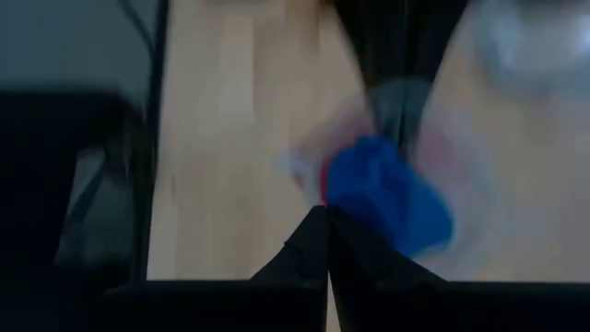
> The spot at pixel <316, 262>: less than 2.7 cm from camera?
no
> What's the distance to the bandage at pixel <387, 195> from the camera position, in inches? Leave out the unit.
4.2
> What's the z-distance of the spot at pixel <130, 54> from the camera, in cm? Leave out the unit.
40.1
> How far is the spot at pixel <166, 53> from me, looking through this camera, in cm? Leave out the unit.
39.8
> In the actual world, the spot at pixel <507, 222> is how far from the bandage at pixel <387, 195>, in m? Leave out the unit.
0.273
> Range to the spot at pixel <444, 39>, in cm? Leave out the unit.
11.1
